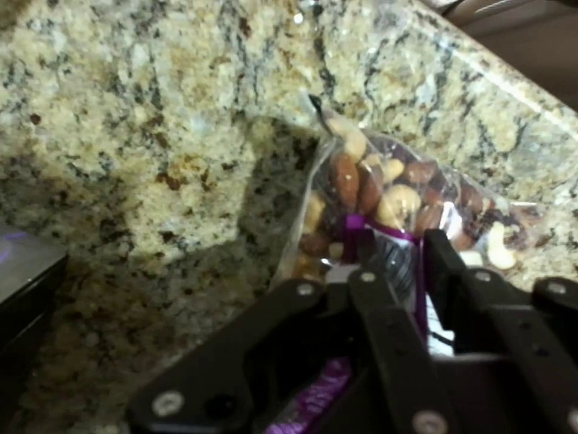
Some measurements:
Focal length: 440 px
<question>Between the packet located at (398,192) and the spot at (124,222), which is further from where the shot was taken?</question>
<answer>The more distant is the spot at (124,222).</answer>
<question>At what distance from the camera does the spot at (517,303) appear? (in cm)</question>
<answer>Depth: 11.1 cm.</answer>
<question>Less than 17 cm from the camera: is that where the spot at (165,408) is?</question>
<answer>Yes.</answer>
